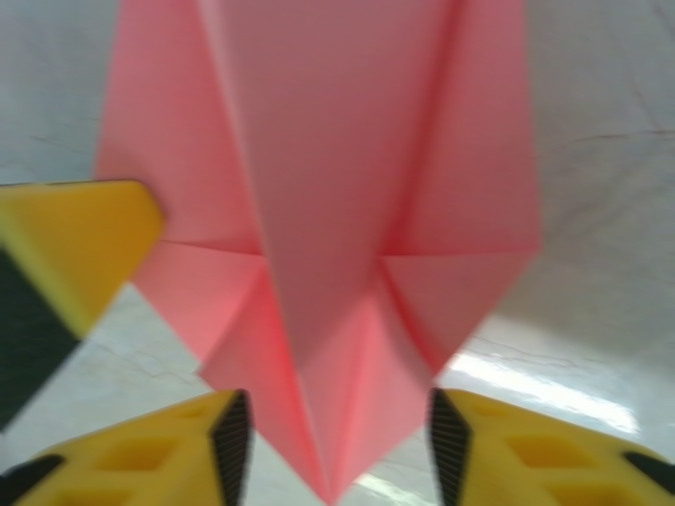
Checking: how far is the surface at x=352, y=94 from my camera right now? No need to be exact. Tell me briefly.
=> Maybe 0.10 meters.
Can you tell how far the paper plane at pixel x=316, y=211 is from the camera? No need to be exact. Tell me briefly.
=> I'd say 0.10 meters.
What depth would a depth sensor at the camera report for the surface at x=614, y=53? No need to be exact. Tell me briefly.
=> Roughly 0.09 meters from the viewpoint.
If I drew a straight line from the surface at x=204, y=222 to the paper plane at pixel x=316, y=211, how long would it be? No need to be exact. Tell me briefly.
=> Around 0.03 meters, point to point.
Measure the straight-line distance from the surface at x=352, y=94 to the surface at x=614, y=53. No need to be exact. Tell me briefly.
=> approx 0.06 meters
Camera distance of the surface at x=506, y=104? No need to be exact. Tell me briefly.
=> Roughly 0.10 meters.
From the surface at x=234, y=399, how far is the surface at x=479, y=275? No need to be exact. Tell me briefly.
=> My estimate is 0.07 meters.
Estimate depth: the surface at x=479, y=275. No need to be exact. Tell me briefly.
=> Around 0.11 meters.
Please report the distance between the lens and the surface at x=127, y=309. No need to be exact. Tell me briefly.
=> The depth is 0.19 meters.
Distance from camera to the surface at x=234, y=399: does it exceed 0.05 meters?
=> yes
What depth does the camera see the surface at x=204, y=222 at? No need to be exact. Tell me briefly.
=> The surface at x=204, y=222 sits about 0.11 meters away.
